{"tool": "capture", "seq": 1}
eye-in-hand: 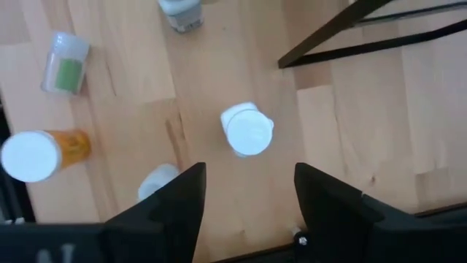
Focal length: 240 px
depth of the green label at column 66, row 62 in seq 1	234 mm
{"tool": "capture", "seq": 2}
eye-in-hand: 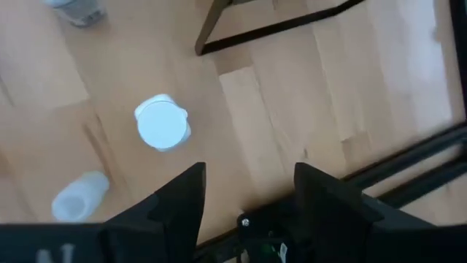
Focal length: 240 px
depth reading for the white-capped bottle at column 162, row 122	192 mm
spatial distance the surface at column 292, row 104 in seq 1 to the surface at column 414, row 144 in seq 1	169 mm
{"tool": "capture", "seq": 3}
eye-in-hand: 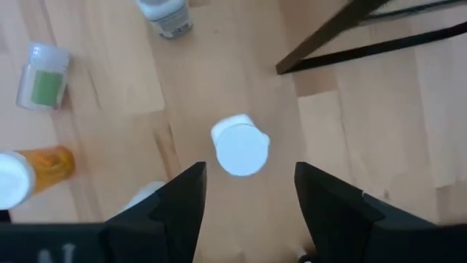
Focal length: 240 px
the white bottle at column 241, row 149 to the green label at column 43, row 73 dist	195 mm
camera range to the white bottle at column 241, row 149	176 mm
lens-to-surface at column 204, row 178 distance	95 mm
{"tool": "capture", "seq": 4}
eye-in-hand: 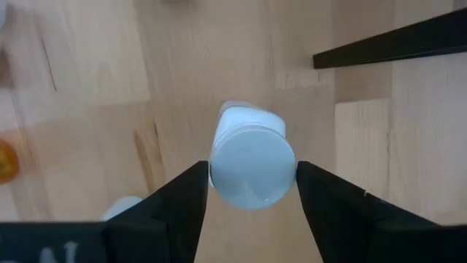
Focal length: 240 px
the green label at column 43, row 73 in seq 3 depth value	216 mm
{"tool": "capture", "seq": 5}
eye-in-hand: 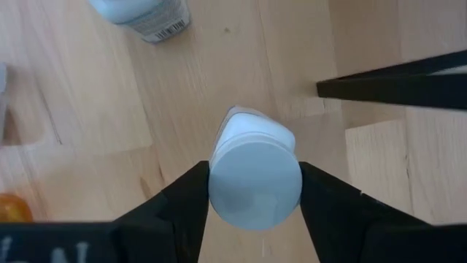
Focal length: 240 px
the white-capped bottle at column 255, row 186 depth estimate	94 mm
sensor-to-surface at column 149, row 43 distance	163 mm
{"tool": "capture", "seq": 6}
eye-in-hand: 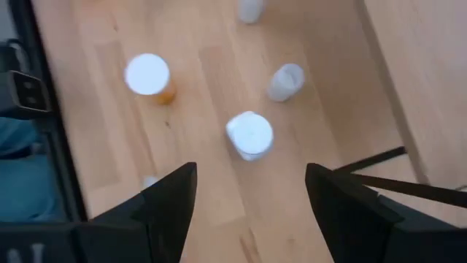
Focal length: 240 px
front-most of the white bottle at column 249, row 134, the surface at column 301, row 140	the white bottle at column 249, row 134
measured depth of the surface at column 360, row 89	327 mm
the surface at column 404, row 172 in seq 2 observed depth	361 mm
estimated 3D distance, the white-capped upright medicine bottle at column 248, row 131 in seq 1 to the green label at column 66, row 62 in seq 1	195 mm
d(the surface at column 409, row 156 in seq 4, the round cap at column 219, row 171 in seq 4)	186 mm
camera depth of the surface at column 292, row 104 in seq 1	286 mm
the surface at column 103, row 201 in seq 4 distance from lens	191 mm
